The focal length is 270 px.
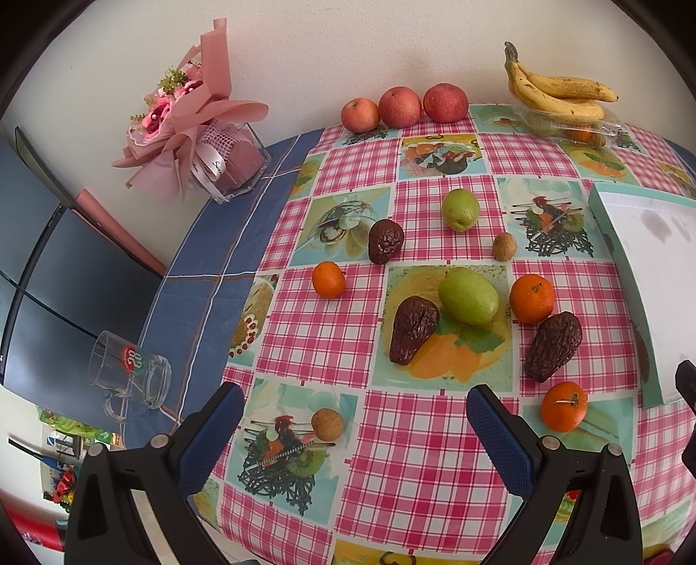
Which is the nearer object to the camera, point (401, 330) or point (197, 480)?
point (197, 480)

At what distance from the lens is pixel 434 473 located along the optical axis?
0.16m

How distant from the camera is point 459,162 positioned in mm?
284

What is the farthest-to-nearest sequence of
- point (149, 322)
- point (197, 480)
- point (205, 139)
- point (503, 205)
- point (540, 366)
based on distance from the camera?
point (149, 322)
point (205, 139)
point (503, 205)
point (540, 366)
point (197, 480)

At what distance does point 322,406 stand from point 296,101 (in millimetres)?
569

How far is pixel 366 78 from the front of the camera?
1.207 ft

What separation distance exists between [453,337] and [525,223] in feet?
0.48

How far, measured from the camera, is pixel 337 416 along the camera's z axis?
0.633ft

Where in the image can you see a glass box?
(251, 167)

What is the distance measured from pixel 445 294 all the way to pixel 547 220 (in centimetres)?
15.7

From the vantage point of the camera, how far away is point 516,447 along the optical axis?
0.06 meters

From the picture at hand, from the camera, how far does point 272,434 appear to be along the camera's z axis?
0.21 meters

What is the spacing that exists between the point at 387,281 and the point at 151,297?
1375mm

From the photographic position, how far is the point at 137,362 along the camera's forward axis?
0.26m

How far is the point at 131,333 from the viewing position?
963mm

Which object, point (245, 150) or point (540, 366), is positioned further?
point (245, 150)

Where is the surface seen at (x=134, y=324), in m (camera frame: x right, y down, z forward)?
(-1.072, 0.091, 0.989)

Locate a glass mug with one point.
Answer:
(128,376)

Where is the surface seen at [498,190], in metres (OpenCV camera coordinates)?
(0.164, -0.131, 0.249)
